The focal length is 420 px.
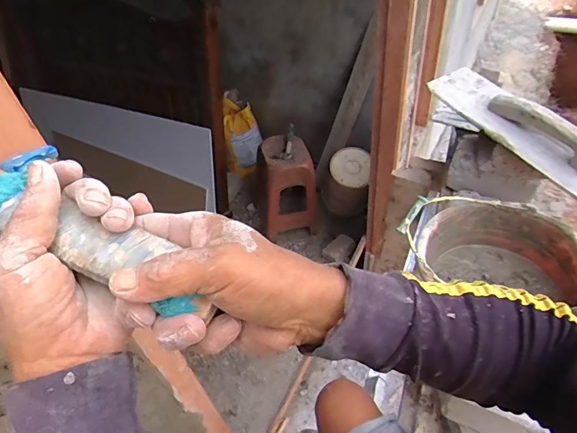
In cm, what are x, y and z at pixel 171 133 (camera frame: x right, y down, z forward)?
(-71.1, -50.1, 257.4)

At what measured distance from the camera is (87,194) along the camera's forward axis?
0.265 m

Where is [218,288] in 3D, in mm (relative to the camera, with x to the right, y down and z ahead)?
(-39, 40, 236)

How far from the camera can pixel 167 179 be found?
2.648 metres

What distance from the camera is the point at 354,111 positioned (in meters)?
2.362

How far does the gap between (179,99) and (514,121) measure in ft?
6.333

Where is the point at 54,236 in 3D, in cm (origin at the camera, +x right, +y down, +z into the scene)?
(-14.6, 1.2, 26.6)

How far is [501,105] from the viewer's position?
88.9cm

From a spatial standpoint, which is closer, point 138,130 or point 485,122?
point 485,122

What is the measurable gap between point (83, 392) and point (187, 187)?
2434 millimetres

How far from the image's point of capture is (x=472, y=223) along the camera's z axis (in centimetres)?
79.4

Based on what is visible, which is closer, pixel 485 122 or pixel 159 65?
pixel 485 122

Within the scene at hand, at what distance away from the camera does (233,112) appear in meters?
2.818

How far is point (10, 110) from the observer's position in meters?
0.313

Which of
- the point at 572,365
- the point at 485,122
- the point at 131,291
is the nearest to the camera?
the point at 131,291

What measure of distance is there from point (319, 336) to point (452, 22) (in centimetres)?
206.6

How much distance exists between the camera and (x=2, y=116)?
12.13 inches

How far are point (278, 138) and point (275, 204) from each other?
37.2cm

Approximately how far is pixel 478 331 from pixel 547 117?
0.675m

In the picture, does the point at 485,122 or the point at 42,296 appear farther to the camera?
the point at 485,122

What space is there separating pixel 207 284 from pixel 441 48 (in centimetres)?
197.1

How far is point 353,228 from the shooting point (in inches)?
97.11

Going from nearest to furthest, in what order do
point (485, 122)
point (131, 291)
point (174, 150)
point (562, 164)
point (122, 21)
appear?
point (131, 291), point (562, 164), point (485, 122), point (122, 21), point (174, 150)
